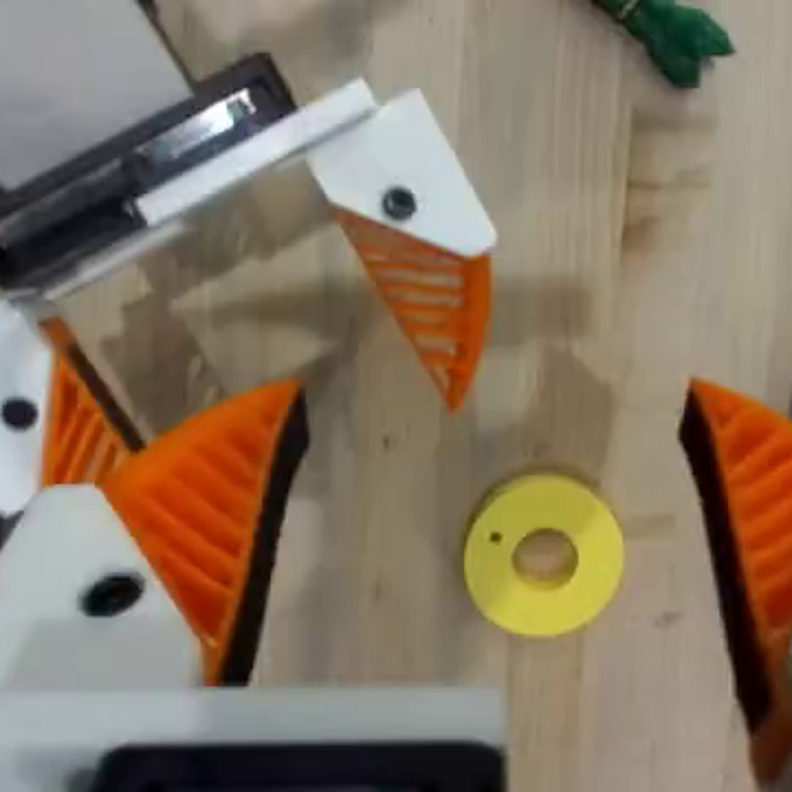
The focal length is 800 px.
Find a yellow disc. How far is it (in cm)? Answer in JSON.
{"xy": [540, 502], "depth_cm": 43.4}
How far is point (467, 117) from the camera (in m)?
0.418
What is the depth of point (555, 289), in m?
0.437
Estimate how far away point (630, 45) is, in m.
0.425
